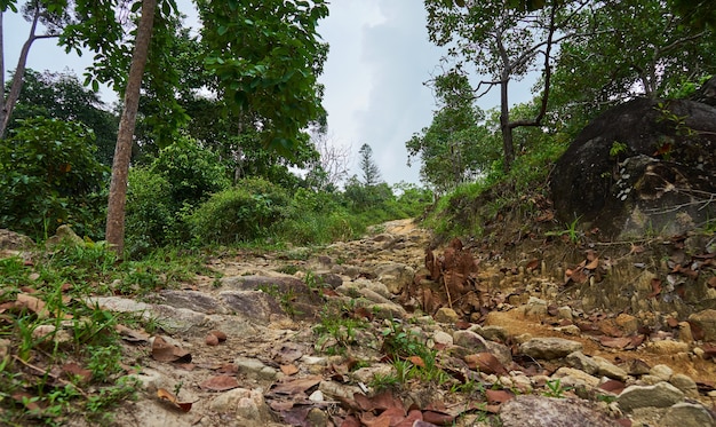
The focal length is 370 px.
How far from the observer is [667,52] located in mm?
6293

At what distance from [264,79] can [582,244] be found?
3.38 m

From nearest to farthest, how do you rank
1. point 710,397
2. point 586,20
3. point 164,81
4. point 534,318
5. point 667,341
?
point 710,397
point 667,341
point 534,318
point 164,81
point 586,20

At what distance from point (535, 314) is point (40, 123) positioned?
223 inches

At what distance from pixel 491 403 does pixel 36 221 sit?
457 cm

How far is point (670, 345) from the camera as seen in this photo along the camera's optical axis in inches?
90.7

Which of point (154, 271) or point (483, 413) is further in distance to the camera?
point (154, 271)

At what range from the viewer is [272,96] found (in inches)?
101

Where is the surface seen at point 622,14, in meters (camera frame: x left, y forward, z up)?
(-4.33, 5.99, 3.25)

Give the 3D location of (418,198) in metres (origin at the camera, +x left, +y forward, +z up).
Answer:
(-4.00, 24.41, 0.99)

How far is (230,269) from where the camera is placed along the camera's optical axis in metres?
3.78

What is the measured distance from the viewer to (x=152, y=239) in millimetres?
7277

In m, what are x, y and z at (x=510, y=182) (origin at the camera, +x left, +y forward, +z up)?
(-2.37, 5.69, 0.48)

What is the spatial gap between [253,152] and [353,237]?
6.15m

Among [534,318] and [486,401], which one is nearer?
[486,401]

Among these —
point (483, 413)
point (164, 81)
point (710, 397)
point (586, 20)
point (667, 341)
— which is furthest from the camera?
point (586, 20)

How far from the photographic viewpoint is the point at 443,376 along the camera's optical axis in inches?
59.6

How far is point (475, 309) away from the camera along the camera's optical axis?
11.2ft

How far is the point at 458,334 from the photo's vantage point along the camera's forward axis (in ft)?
7.11

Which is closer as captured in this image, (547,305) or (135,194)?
(547,305)

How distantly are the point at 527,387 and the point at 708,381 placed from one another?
4.03 feet

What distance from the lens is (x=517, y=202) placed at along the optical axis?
5.10 meters

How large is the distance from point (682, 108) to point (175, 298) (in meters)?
4.96
